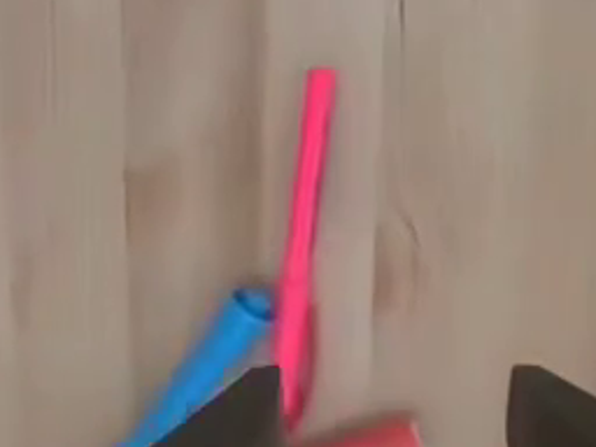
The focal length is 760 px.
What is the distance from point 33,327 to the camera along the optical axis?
0.966 ft

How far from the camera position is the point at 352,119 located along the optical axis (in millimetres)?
269

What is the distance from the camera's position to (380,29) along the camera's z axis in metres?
0.263

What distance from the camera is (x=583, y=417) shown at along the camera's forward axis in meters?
0.084

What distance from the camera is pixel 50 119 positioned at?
28.1 centimetres

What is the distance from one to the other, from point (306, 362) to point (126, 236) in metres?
0.082

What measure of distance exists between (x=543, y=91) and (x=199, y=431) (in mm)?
214

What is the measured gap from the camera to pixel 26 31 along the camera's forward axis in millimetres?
277

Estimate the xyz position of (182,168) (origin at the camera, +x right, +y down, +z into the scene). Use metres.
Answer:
(-0.042, -0.020, 0.278)

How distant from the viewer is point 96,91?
0.277 meters

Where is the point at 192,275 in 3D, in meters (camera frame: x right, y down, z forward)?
(-0.039, 0.020, 0.284)

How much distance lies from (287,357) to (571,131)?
0.423 ft

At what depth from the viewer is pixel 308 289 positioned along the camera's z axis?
0.906 feet

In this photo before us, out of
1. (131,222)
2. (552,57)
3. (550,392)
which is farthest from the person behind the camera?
(131,222)

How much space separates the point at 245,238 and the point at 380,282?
0.172 feet

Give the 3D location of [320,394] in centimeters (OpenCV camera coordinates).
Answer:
(0.9, 6.6, 28.5)

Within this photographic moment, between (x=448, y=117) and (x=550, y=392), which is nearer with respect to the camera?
(x=550, y=392)

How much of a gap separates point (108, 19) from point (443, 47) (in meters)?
0.118

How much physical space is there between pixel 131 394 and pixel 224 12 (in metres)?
0.148

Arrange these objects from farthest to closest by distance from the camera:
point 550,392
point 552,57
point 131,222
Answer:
point 131,222 > point 552,57 > point 550,392

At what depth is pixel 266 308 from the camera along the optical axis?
10.75 inches

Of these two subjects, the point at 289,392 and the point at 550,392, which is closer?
the point at 550,392
